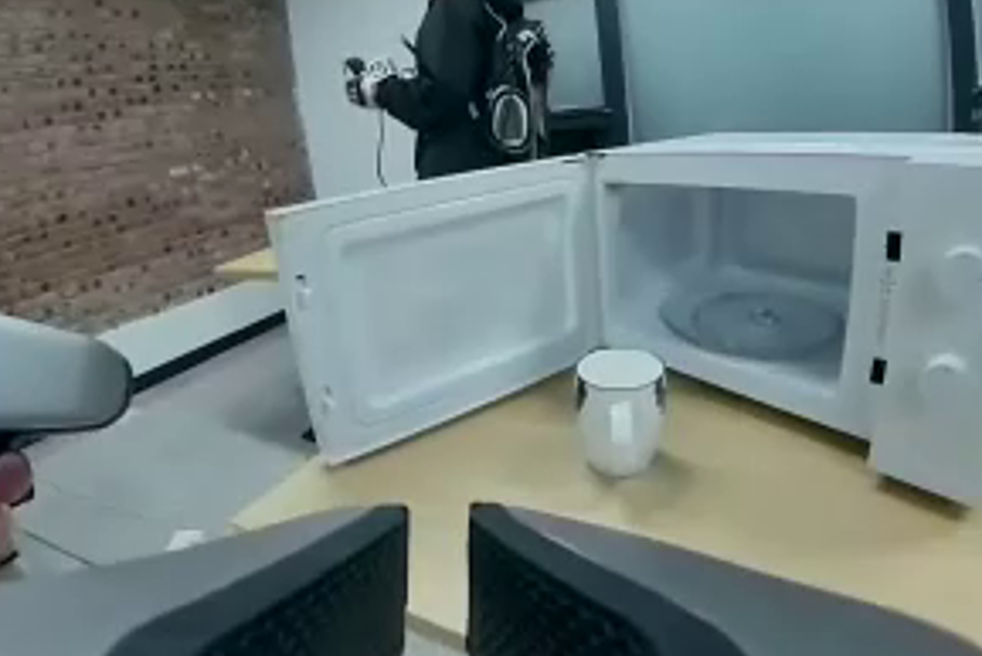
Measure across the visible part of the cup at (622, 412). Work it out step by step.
Actual span ≈ 6.9 cm
Edge pixels: (579, 412), (664, 412)
Span in the image = 664 − 579 = 85 px
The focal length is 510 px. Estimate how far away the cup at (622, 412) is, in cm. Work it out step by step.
Depth = focal length × actual span / span in the image = 510 × 6.9 / 85 = 41.4 cm
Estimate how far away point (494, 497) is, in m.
0.408
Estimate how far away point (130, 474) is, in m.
1.679
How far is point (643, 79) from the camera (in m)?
2.535
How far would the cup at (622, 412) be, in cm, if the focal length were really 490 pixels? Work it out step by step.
Depth = focal length × actual span / span in the image = 490 × 6.9 / 85 = 39.8 cm
